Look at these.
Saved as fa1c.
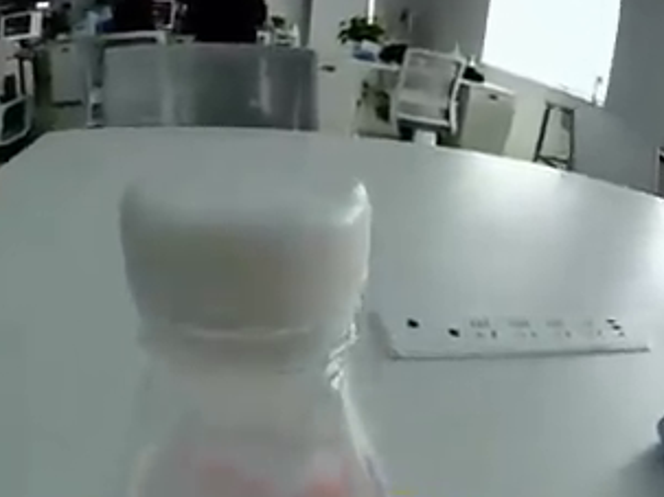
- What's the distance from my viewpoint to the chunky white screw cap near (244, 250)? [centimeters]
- 5.1cm
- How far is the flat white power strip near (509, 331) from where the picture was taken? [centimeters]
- 35.6cm
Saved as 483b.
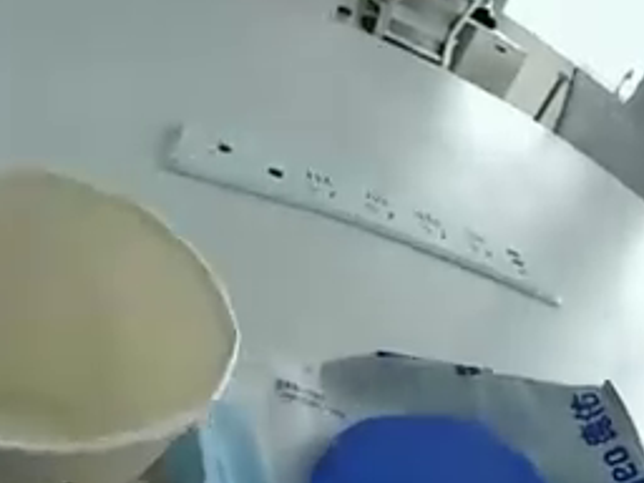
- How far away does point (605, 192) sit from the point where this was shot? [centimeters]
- 84.1cm
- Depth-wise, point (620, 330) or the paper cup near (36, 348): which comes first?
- The paper cup near (36, 348)
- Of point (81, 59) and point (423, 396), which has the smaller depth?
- Point (423, 396)
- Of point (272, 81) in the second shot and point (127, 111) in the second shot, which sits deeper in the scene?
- Point (272, 81) in the second shot
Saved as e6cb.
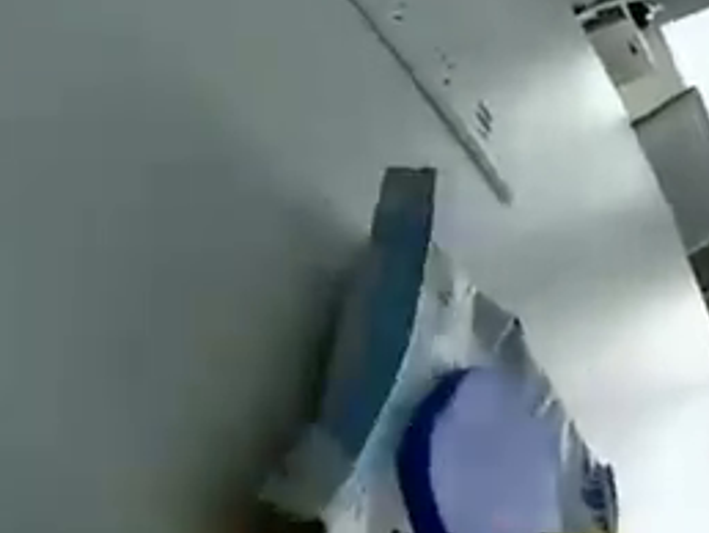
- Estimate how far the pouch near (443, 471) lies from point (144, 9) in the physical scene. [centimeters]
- 15.4cm
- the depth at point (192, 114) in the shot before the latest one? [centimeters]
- 34.0cm
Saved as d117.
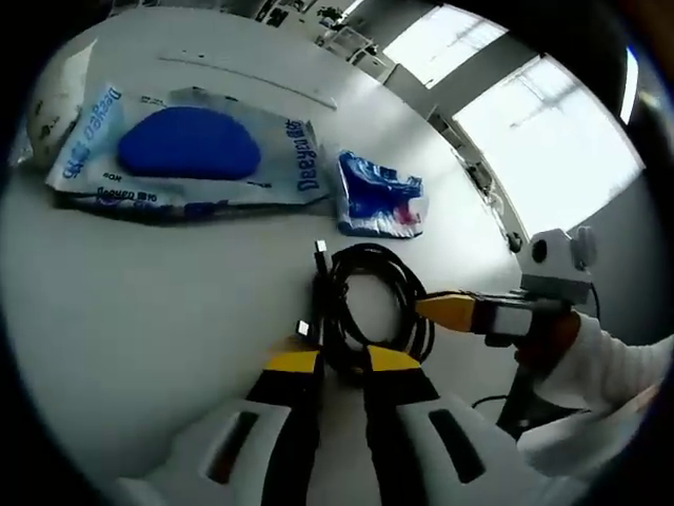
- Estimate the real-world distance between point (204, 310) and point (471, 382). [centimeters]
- 30.7cm
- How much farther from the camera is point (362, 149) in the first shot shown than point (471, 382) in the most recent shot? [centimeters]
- 55.7cm
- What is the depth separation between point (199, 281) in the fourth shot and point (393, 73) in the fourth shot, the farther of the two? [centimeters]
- 85.0cm
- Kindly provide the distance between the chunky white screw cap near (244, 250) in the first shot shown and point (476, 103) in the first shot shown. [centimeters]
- 334.3cm
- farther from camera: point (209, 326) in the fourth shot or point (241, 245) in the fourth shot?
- Point (241, 245) in the fourth shot
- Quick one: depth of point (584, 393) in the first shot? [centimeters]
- 30.2cm
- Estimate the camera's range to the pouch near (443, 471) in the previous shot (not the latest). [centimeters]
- 15.8cm
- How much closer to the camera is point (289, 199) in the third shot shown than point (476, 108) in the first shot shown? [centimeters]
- 290.2cm
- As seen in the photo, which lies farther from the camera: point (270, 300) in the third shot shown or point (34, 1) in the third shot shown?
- Point (270, 300) in the third shot shown
